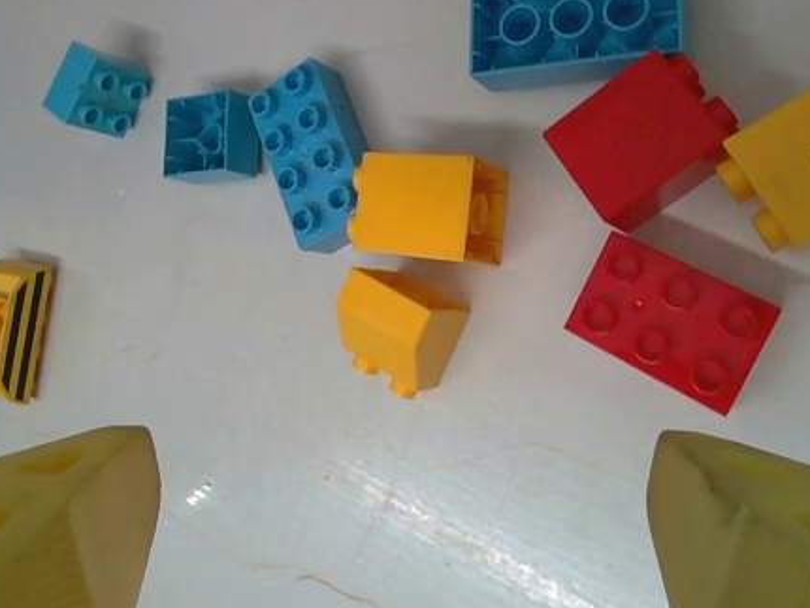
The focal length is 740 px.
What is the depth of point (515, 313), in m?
0.239
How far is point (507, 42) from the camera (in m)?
0.229
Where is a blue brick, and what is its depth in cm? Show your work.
Position in the image: (571, 23)
Edge pixels: (471, 43), (683, 4)
Apparent size = √((683 − 471)² + (43 − 4)²) = 216 px
True size ≈ 6.3 cm
Distance = focal length × true size / apparent size = 740 × 6.3 / 216 = 21.6 cm
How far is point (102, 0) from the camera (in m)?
0.356
